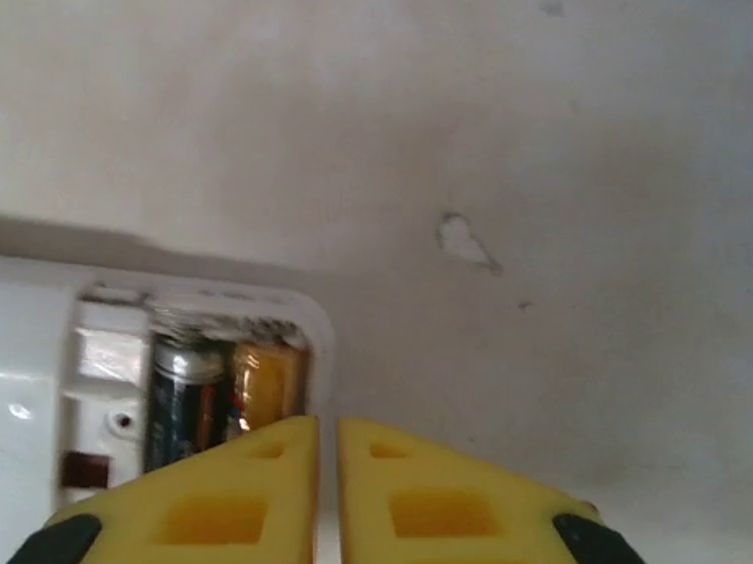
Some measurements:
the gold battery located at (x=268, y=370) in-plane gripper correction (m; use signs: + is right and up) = [-0.009, 0.012]
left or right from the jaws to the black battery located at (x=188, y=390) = left
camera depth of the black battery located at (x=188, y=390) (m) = 0.088
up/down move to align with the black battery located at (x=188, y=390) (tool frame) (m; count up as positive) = 0.012
